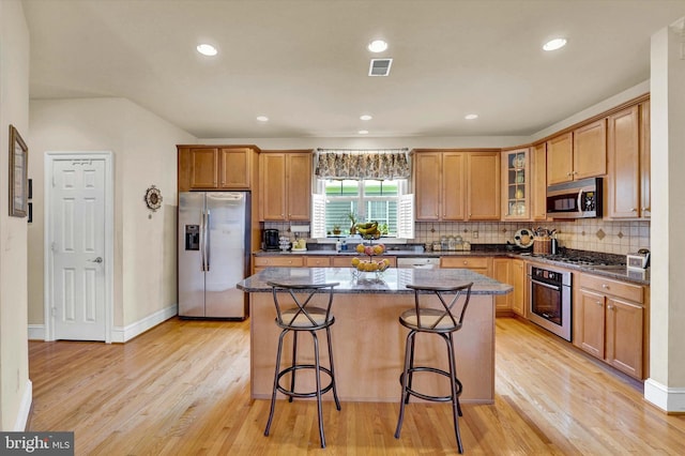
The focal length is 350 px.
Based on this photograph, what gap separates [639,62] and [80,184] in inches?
220

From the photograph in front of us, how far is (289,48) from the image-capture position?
2.74 meters

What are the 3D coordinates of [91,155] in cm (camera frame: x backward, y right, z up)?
(-385, -277, 80)

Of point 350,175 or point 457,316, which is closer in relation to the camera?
point 457,316

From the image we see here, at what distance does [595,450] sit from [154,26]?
392cm

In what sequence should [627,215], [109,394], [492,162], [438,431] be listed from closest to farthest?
1. [438,431]
2. [109,394]
3. [627,215]
4. [492,162]

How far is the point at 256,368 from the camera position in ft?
8.62

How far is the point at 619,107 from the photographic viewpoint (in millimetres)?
3244

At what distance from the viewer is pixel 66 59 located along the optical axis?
9.73 feet

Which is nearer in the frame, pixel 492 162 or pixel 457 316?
pixel 457 316

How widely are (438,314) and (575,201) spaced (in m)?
2.63

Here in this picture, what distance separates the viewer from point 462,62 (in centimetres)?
297

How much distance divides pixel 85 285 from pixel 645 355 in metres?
5.34

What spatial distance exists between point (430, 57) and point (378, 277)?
1859 millimetres

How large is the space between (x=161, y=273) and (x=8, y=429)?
284 centimetres

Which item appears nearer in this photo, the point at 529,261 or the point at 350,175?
the point at 529,261

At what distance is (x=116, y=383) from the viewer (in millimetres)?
2873

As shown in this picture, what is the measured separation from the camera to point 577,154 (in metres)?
3.92

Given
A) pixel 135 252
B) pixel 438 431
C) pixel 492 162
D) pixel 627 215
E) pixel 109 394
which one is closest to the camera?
pixel 438 431

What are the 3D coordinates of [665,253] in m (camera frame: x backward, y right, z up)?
(-2.46, 2.27, -0.18)

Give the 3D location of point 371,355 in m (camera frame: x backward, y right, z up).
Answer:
(-2.59, 0.22, -0.95)

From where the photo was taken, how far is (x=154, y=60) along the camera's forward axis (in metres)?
2.96

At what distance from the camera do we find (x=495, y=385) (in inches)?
107
